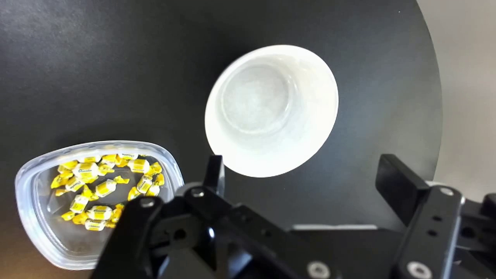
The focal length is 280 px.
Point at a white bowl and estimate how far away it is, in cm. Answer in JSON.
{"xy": [271, 111], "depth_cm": 42.3}
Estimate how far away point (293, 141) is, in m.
0.405
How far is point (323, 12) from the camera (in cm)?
37.3
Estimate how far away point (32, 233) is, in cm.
32.9
